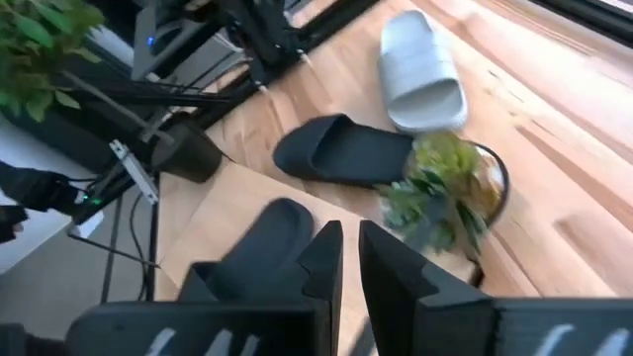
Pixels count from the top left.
Q1. Depth of the spot at pixel (448, 86) from the viewer?
A1. about 40.7 centimeters

Q2. Depth of the spot at pixel (370, 25) from the viewer?
A2. about 61.3 centimeters

Q3. Depth of the spot at pixel (583, 53) from the viewer?
A3. about 37.2 centimeters

Q4. Depth of the spot at pixel (578, 232) from the viewer?
A4. about 29.2 centimeters

Q5. Depth of the spot at pixel (498, 78) from the viewer?
A5. about 41.4 centimeters

Q6. Depth of the spot at pixel (38, 266) from the viewer?
A6. about 303.9 centimeters

